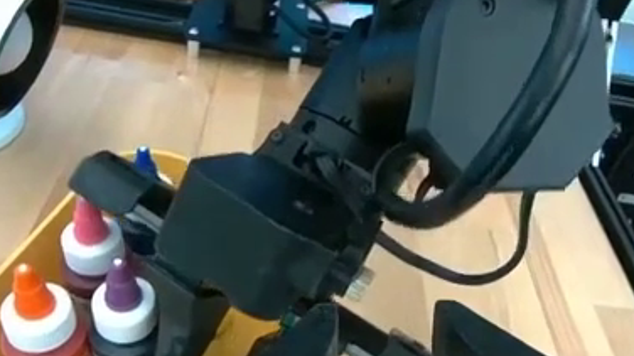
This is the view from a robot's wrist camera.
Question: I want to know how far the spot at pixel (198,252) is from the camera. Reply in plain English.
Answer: The spot at pixel (198,252) has a depth from the camera of 171 millimeters.

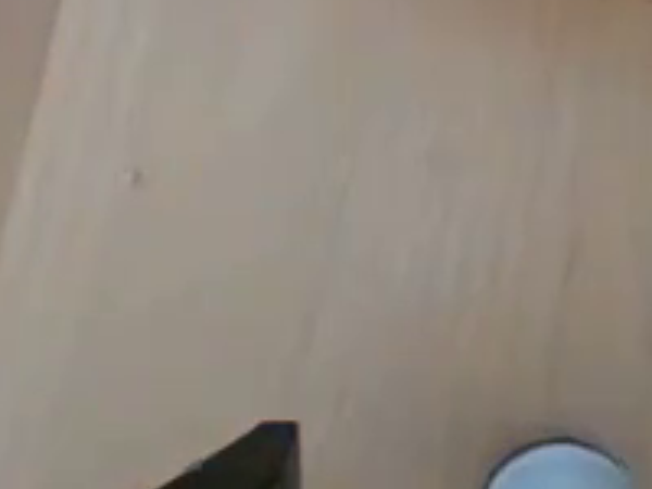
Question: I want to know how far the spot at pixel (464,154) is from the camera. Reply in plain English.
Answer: The spot at pixel (464,154) has a depth from the camera of 142 millimeters.

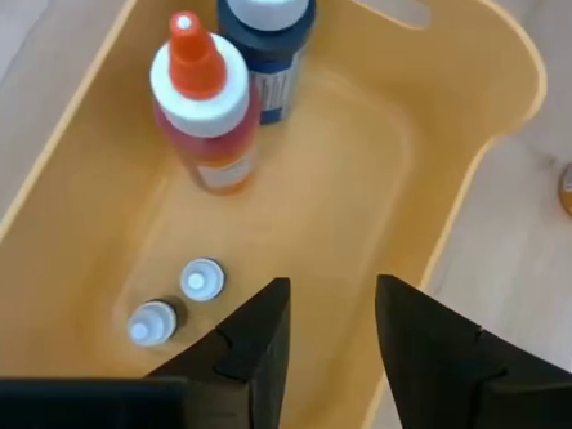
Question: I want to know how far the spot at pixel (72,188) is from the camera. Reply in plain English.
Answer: The spot at pixel (72,188) has a depth from the camera of 148 millimeters.

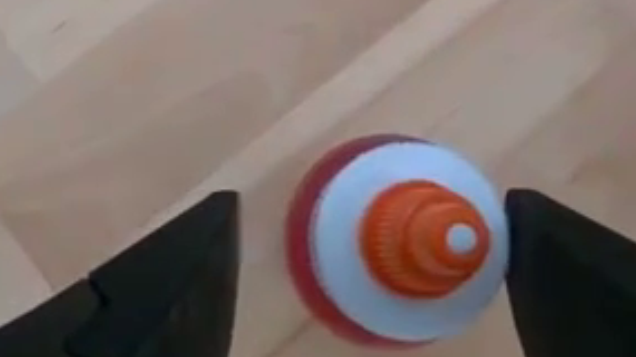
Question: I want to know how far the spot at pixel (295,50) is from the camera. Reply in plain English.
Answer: The spot at pixel (295,50) has a depth from the camera of 193 millimeters.

